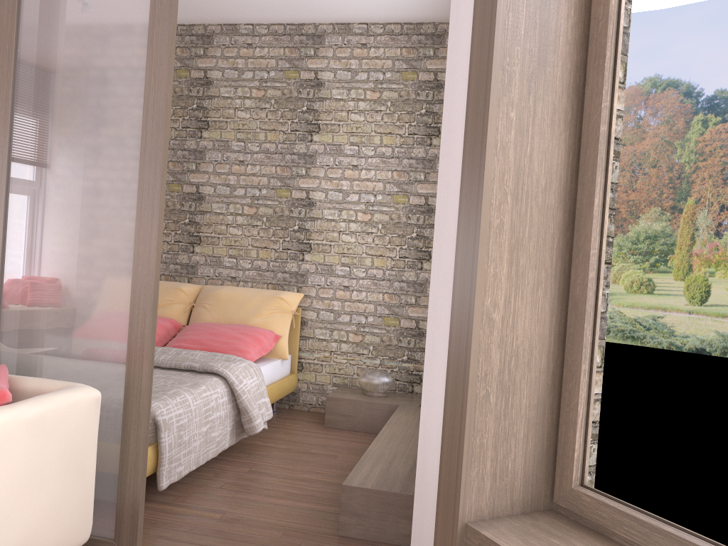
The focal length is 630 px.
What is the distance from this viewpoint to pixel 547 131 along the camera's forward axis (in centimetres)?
206

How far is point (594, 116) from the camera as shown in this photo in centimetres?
205

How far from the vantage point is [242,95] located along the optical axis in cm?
540

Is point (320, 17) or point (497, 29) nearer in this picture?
point (497, 29)

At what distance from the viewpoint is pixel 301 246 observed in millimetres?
5294

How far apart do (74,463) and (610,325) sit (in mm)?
1855

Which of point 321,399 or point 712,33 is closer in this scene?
point 712,33

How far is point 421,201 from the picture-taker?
509cm

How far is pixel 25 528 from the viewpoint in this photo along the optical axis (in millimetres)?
1974

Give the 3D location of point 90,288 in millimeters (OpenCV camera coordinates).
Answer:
(-1094, 61, 2522)

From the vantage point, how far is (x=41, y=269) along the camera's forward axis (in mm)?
2569

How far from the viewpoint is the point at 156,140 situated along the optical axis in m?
2.45

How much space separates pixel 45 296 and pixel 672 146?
7.74 feet

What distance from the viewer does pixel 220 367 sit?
387cm

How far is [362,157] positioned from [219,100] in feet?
4.50

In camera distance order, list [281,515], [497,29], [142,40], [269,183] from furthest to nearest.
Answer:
[269,183] → [281,515] → [142,40] → [497,29]

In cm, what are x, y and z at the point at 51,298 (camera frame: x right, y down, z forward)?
(-127, 11, 256)

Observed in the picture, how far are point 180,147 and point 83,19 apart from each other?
303 cm

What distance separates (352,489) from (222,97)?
12.3ft

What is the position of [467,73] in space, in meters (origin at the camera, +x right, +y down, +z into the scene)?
(0.34, -0.66, 2.10)

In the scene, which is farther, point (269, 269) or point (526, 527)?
point (269, 269)

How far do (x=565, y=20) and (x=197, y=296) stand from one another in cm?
402

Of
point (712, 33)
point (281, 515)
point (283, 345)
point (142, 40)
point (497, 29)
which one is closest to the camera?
point (712, 33)
